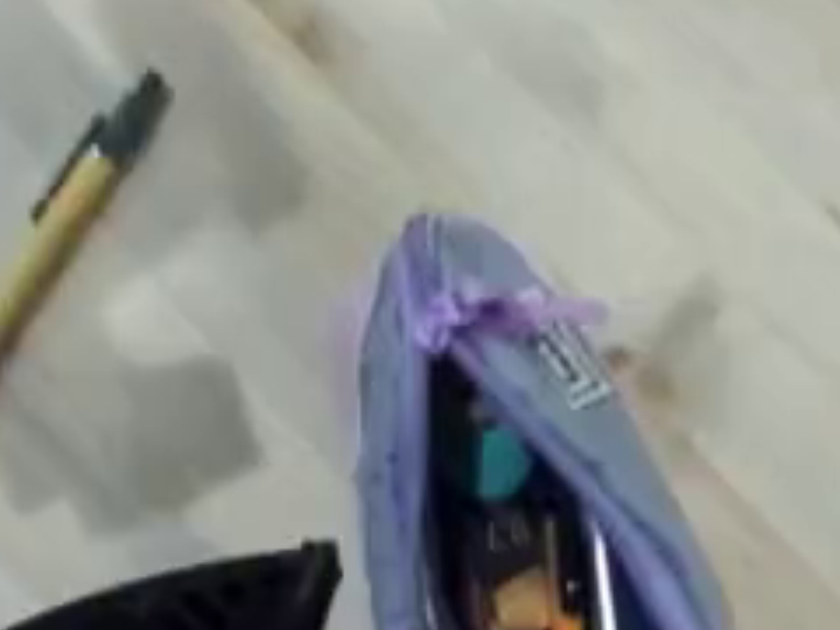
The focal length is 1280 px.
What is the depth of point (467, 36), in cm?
44.9
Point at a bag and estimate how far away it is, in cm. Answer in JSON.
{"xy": [491, 390], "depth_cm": 34.6}
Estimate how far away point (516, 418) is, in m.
0.34
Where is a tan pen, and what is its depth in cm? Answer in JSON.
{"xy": [110, 148], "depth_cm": 44.0}
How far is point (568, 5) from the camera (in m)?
0.45
